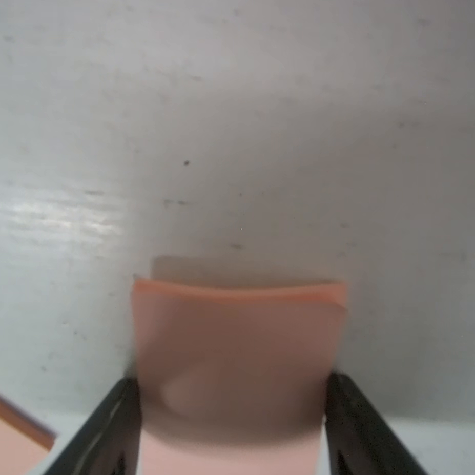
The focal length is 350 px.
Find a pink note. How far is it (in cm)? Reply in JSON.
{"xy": [236, 351], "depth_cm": 8.0}
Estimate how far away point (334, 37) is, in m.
0.057
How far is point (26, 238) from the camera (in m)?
0.069
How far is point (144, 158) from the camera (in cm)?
6.3
